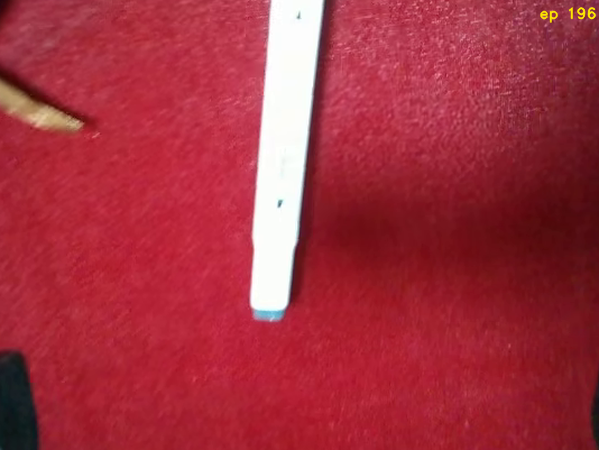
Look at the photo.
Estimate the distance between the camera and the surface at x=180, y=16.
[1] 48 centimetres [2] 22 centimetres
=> 2
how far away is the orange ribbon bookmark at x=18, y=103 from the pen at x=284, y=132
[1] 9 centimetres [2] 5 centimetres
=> 1
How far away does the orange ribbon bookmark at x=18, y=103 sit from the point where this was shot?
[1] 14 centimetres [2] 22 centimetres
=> 2
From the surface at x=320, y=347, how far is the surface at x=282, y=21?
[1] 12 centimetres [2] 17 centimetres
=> 1
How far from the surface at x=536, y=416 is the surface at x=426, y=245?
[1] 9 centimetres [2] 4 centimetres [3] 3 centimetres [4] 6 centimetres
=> 1
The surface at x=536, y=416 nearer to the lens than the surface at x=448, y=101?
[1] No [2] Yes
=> 1
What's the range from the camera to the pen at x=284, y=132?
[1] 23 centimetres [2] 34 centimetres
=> 1
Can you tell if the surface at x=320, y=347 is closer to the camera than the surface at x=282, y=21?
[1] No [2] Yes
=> 1
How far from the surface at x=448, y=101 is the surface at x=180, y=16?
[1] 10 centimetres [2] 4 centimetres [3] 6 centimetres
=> 1
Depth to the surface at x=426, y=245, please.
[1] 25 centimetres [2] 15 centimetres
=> 1
